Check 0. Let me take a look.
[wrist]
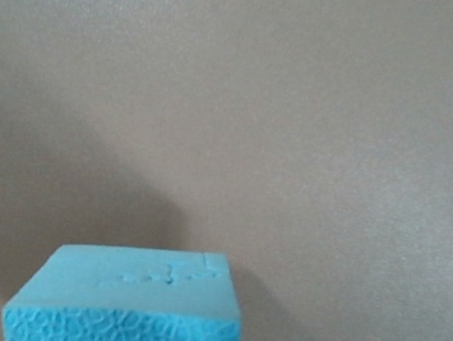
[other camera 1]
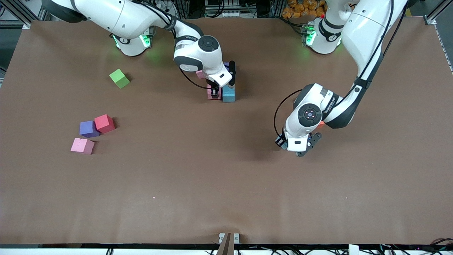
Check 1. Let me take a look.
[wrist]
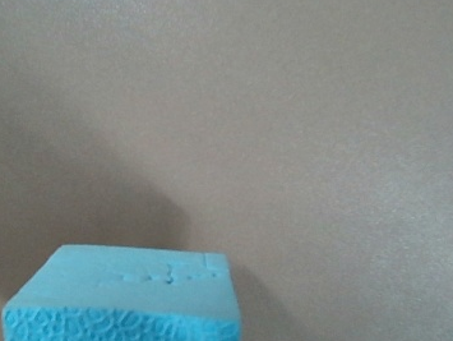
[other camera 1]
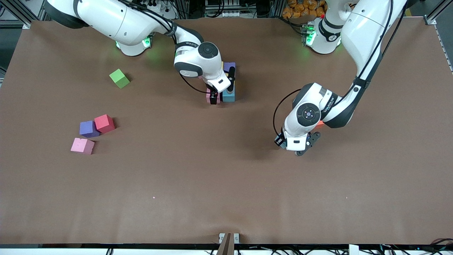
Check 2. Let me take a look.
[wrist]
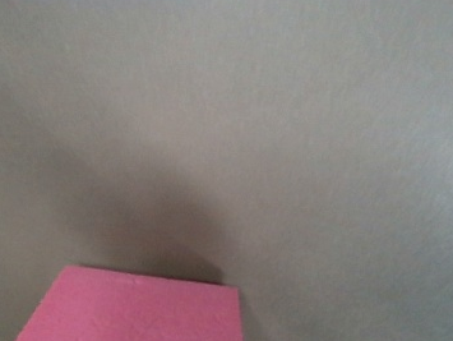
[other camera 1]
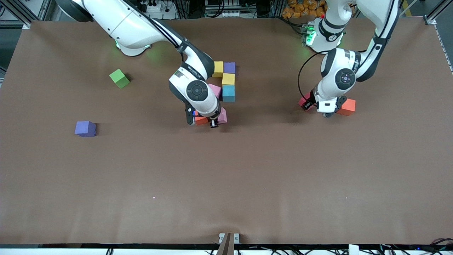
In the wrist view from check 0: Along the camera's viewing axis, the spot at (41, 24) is 7.6 inches out.
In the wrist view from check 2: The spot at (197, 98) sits 6.2 inches from the camera.
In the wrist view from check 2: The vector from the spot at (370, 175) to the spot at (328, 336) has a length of 2.3 inches.
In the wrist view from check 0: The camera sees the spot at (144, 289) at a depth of 5.0 inches.
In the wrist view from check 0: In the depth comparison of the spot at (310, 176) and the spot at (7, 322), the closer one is the spot at (7, 322).
